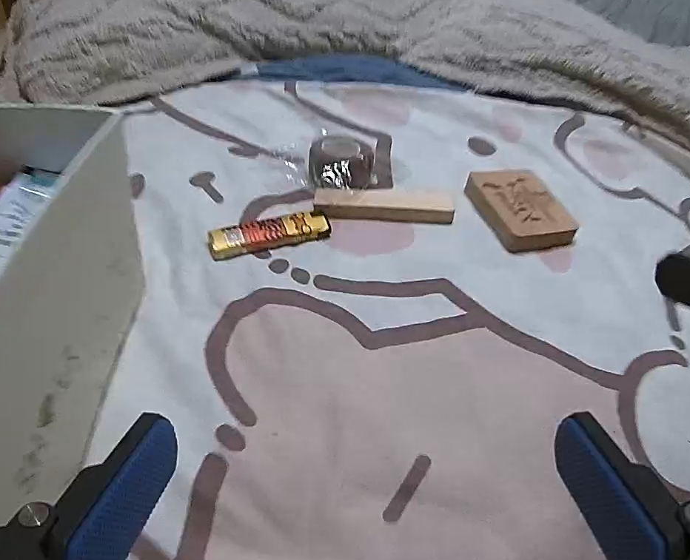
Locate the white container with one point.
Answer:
(71,299)

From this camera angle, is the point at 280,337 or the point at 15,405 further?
the point at 280,337

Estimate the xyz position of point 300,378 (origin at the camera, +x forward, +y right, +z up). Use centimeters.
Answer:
(22.3, -2.2, -4.9)

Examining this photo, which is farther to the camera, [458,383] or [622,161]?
[622,161]

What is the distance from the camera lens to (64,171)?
20.3 centimetres

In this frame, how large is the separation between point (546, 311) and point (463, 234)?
3.15 inches

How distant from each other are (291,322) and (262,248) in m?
0.060

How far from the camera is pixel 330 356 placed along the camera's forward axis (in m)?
0.234

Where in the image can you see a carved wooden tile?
[520, 210]

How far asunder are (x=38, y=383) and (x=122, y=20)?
1.320 ft

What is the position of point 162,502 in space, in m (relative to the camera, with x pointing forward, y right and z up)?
(0.171, -0.080, -0.096)

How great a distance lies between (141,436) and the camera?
3.72 inches

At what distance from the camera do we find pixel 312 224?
0.970 ft

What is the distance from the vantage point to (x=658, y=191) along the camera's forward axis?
1.164ft

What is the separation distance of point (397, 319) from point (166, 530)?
16.2 cm

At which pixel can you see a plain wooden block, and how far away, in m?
[383, 206], 0.307 m

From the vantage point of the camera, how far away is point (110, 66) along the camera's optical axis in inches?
14.70

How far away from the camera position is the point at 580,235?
0.309 m

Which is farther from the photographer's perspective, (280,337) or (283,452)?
(280,337)

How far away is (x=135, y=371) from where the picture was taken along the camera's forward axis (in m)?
0.217
